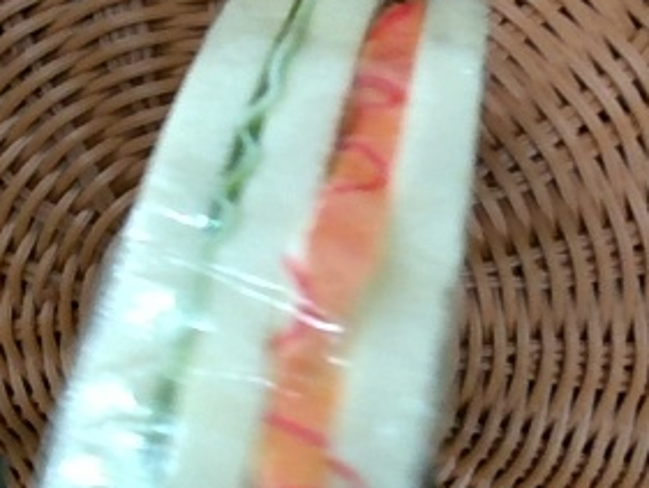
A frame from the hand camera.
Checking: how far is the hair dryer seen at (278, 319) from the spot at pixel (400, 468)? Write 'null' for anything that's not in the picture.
null
